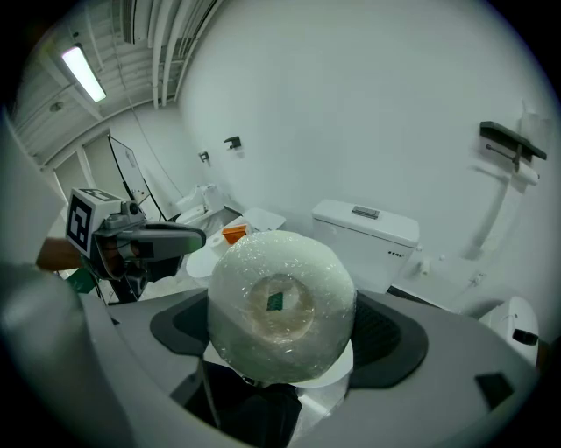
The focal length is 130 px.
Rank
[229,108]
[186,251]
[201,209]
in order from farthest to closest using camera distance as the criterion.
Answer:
[201,209] > [229,108] > [186,251]

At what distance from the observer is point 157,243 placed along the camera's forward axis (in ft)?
0.369

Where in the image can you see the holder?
[506,142]

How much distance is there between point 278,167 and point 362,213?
750mm

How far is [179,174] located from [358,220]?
10.801 ft

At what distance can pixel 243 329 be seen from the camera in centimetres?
7.7

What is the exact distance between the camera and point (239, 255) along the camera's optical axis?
89 mm

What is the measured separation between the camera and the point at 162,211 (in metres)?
2.312

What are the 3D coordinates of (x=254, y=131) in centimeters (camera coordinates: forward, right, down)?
(91.7, -20.6, -73.0)

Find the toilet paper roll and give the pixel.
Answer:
(280, 307)

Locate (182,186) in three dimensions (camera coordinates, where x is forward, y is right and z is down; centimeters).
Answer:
(246.6, -214.2, -81.1)

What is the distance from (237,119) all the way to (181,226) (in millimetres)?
1240

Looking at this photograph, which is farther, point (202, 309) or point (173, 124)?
point (173, 124)

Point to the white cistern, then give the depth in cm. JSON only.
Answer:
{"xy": [365, 229], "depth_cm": 35.4}

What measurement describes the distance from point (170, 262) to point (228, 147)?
1.468m

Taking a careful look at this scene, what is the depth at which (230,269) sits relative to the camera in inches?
3.34

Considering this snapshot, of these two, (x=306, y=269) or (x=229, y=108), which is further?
(x=229, y=108)

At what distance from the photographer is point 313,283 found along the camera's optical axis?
8.3 cm

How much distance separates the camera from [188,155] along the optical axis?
92.59 inches

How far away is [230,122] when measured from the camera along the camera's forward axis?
41.15 inches
